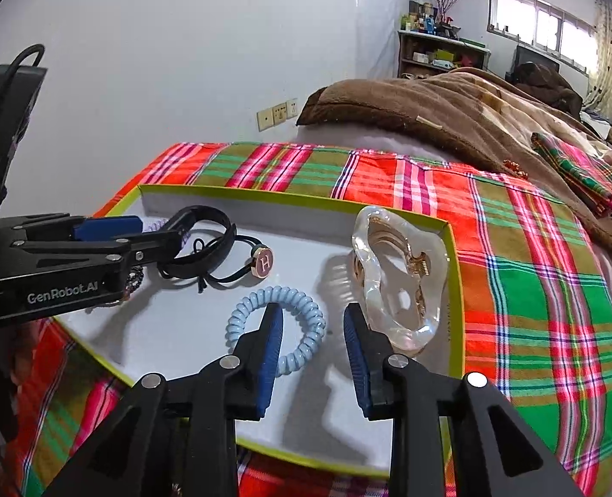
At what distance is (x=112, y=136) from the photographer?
0.592 metres

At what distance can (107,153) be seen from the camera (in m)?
0.601

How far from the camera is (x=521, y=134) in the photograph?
17.99 inches

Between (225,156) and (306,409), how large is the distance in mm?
274

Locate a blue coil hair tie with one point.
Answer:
(300, 301)

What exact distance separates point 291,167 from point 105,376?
252 millimetres

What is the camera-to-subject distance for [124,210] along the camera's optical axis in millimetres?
212

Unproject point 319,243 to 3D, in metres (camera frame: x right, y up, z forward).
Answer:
(0.010, 0.004, 0.193)

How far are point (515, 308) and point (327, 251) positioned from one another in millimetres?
146

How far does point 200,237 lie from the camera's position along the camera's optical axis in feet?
0.678

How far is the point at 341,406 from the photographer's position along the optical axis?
11.7 centimetres

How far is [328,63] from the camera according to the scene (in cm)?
115.1

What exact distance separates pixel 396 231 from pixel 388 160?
0.146 m

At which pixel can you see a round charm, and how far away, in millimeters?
(265, 267), 173 millimeters

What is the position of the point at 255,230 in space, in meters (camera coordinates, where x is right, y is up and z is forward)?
(-0.040, 0.014, 0.206)

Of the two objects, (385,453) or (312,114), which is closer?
(385,453)

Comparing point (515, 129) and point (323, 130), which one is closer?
point (323, 130)

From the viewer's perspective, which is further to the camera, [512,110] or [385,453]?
[512,110]

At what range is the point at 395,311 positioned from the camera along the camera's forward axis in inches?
5.94

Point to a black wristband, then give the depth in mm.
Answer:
(210, 224), 217 mm
